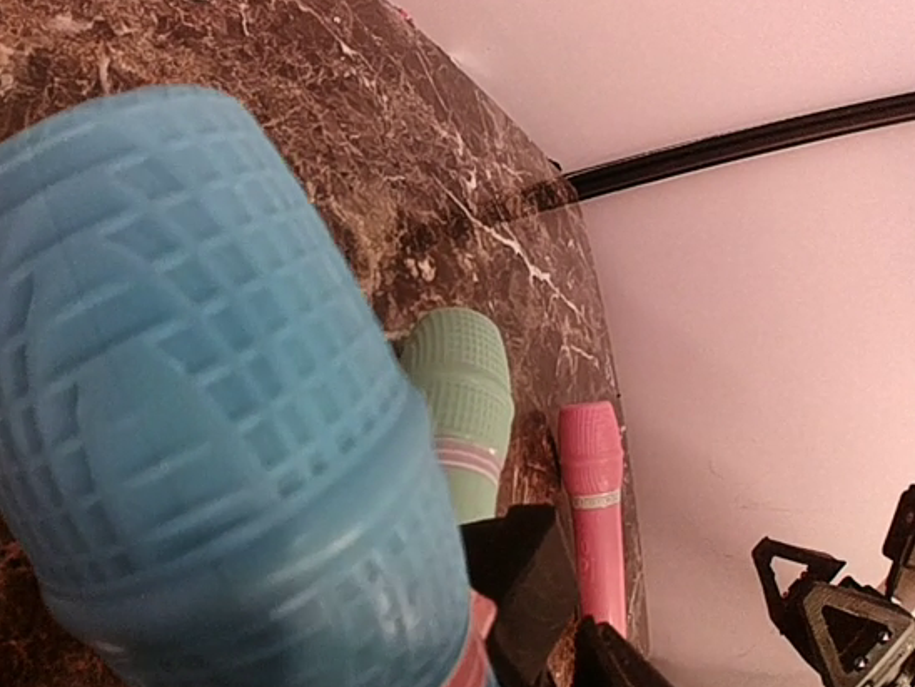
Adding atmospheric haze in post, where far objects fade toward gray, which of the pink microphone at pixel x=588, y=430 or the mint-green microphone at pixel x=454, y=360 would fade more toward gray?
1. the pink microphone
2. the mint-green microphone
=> 1
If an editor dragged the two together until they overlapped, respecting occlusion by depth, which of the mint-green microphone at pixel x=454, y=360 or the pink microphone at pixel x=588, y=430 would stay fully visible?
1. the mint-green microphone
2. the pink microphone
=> 1
